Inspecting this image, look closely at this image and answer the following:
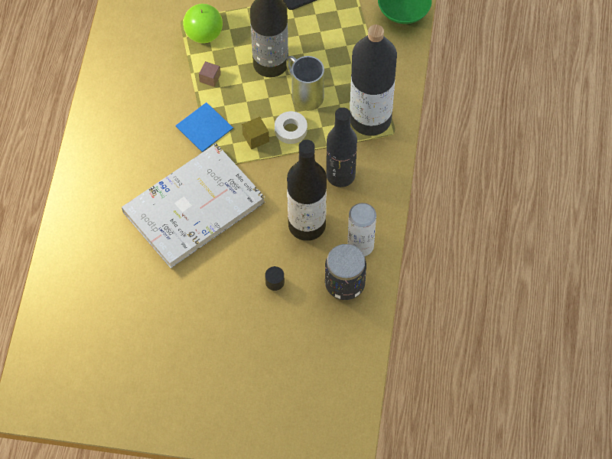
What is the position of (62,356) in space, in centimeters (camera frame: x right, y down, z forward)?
(-47.0, 24.4, 302.7)

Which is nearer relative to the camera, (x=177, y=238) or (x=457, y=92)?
(x=177, y=238)

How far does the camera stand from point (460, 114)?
4135 millimetres

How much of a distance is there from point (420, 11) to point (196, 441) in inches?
42.68

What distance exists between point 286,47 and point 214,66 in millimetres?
159

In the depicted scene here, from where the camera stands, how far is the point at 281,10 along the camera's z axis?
315.7cm

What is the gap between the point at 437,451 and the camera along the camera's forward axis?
3692 mm

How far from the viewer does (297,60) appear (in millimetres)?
3223

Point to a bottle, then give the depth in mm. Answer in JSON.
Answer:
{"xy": [372, 83], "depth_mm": 3083}

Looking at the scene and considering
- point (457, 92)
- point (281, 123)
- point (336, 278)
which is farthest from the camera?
point (457, 92)

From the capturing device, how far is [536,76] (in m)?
4.192

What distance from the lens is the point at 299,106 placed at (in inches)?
129.24

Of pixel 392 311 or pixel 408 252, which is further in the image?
pixel 408 252

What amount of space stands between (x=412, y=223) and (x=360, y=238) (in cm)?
94.4

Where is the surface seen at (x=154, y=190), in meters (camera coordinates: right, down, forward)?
(-0.305, -0.080, 3.172)

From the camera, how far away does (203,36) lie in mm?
3318

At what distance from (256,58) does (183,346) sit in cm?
64.9

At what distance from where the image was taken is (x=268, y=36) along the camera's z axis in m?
3.194

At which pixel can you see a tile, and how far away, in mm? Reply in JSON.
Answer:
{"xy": [204, 127], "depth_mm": 3264}
